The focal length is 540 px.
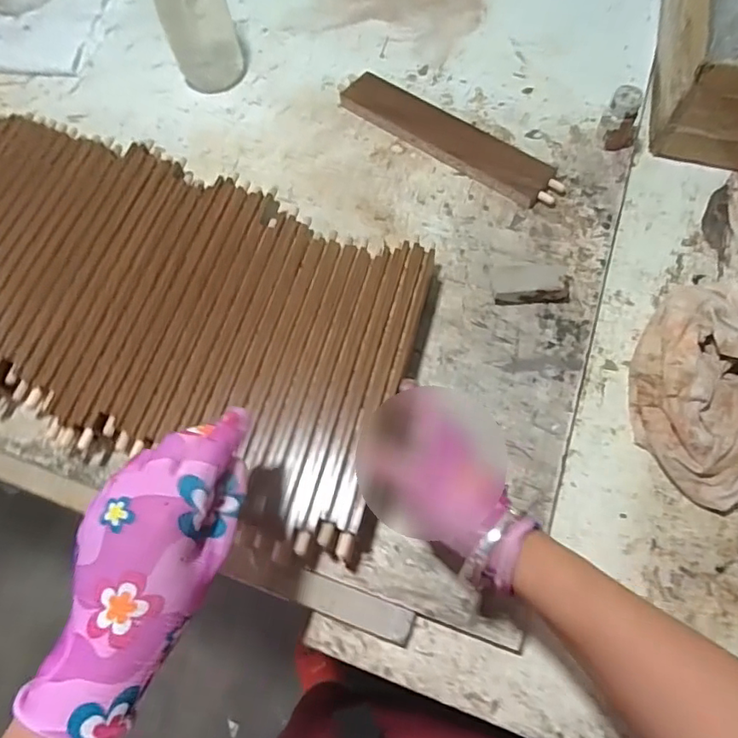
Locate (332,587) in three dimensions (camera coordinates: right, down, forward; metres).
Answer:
(-0.029, 0.173, 0.430)

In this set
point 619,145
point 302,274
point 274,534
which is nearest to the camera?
point 274,534

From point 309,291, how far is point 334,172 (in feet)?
0.629

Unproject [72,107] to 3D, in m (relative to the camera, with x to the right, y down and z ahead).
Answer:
(-0.361, -0.318, 0.663)

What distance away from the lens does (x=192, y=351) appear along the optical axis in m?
0.467

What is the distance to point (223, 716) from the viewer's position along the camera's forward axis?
1193 millimetres

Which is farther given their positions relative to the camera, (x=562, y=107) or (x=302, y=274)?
(x=562, y=107)

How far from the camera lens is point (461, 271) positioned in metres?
0.541

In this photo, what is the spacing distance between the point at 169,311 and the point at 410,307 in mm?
214

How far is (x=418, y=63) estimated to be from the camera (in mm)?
665

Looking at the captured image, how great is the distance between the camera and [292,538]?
401 mm

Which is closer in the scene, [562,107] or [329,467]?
[329,467]

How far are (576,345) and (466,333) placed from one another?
101 millimetres

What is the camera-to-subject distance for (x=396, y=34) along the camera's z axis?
0.684 meters

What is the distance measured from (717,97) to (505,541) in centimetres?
48.8

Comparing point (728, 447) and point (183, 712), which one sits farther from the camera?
point (183, 712)

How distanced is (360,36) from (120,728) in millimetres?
738

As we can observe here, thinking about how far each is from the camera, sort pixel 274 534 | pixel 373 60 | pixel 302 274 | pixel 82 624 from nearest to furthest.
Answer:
pixel 82 624
pixel 274 534
pixel 302 274
pixel 373 60

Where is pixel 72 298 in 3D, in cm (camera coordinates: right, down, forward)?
(-26.8, -6.3, 49.1)

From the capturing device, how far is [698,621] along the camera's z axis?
0.418 m

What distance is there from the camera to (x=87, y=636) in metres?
0.277

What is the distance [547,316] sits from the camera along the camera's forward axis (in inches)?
20.26

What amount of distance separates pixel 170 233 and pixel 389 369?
25.2cm
